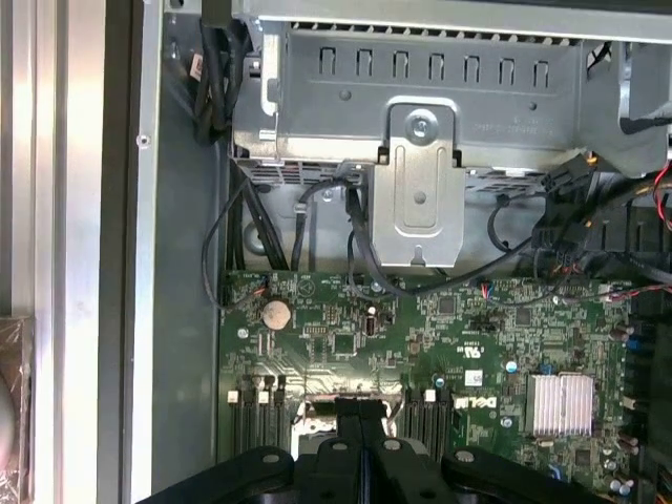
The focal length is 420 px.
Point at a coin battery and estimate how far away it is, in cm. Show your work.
Pixel: (275, 311)
Edges: (268, 327), (285, 300)
Size in the image = √((285 - 268)² + (327 - 300)²) = 32 px
Actual size ≈ 2.2 cm
Distance = focal length × actual size / size in the image = 420 × 2.2 / 32 = 28.9 cm
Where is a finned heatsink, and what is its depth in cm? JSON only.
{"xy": [564, 403], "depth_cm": 30.4}
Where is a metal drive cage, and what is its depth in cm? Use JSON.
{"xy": [420, 158], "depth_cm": 21.9}
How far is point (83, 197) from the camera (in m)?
0.313
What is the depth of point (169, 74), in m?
0.179
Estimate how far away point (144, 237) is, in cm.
14.4
